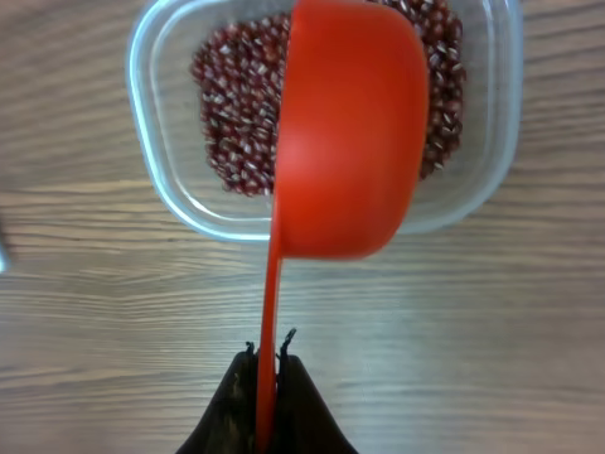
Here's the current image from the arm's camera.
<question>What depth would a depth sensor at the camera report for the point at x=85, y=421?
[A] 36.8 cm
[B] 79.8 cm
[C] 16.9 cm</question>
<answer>[A]</answer>
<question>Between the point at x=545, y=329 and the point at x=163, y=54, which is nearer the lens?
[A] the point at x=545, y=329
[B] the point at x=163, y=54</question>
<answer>[B]</answer>
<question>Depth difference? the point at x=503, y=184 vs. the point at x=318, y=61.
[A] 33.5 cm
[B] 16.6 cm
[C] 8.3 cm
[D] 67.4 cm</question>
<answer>[B]</answer>
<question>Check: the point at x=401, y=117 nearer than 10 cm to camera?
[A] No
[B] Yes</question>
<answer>[B]</answer>
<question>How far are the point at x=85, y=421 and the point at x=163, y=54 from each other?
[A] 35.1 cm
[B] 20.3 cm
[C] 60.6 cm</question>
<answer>[A]</answer>
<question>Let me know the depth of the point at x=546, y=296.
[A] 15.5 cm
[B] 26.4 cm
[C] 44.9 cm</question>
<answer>[B]</answer>
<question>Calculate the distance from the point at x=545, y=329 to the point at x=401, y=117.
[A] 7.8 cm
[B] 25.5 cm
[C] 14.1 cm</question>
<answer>[B]</answer>
